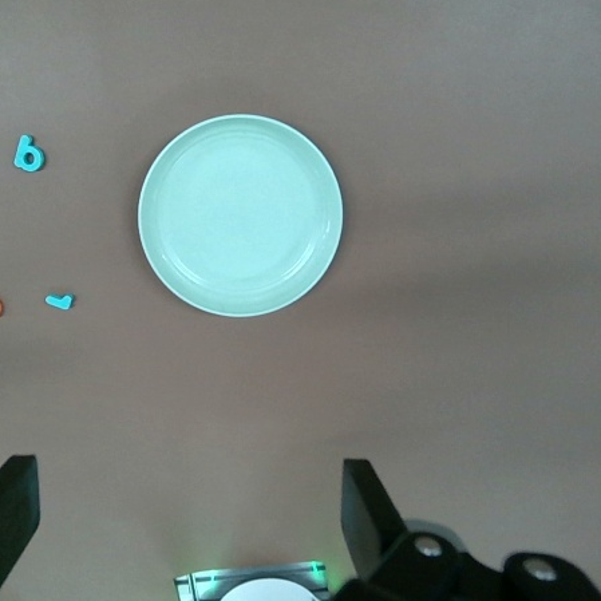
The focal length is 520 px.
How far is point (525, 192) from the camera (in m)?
0.520
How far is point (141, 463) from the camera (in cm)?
61.6
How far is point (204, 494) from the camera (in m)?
0.630
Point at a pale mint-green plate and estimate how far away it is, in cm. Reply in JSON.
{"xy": [240, 216], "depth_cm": 52.4}
